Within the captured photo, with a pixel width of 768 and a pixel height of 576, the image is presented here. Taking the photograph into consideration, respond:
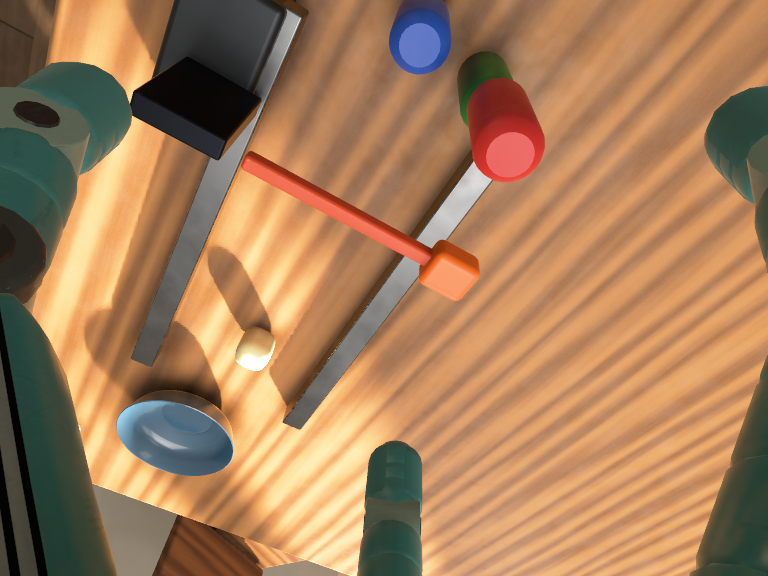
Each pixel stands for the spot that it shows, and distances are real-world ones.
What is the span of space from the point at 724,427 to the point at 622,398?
0.18 meters

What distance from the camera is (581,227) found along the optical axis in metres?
0.68

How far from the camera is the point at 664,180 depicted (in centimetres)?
63.1

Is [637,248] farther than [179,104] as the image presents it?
Yes

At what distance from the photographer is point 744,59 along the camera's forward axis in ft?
1.80

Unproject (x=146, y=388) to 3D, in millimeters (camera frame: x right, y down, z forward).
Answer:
(-409, 173, 925)

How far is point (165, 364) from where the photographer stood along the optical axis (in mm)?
886

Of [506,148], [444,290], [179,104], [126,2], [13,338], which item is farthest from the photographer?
[126,2]

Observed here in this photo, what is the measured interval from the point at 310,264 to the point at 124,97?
24.97 inches

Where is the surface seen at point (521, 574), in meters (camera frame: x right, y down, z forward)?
(0.306, 0.637, 1.194)

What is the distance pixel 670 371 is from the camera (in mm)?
806

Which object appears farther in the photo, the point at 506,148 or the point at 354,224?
the point at 354,224

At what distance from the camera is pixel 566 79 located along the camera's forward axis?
1.882 feet

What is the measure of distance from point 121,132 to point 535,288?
0.68m

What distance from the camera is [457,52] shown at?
56.7 centimetres

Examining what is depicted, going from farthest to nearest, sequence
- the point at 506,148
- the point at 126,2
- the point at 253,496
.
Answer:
the point at 253,496, the point at 126,2, the point at 506,148

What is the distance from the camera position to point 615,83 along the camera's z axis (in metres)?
0.57

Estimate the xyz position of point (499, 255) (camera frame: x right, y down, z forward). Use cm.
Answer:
(15.3, -4.3, 71.0)

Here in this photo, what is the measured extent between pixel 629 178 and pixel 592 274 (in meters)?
0.14

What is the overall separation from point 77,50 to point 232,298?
0.36m

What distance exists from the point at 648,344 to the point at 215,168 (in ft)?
2.10

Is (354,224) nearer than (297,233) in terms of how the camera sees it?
Yes

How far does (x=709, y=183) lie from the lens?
2.062ft
